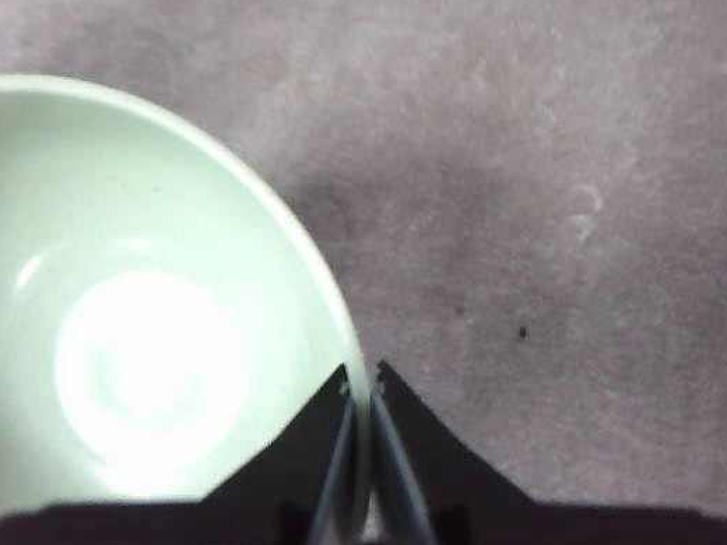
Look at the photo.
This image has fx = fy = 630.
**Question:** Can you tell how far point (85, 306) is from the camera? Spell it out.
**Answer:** Seventeen centimetres

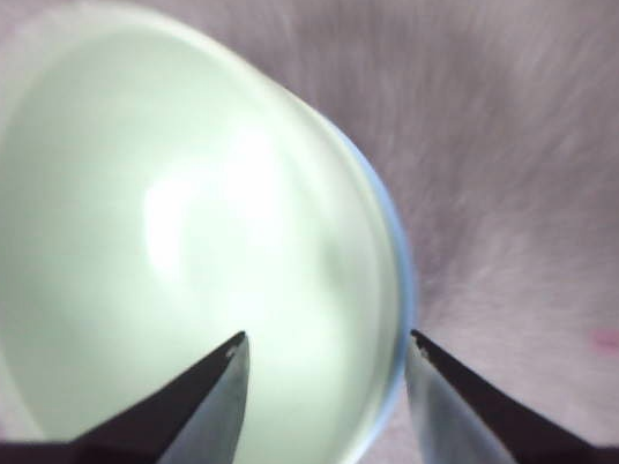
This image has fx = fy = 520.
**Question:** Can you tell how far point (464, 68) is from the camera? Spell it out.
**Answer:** Nineteen centimetres

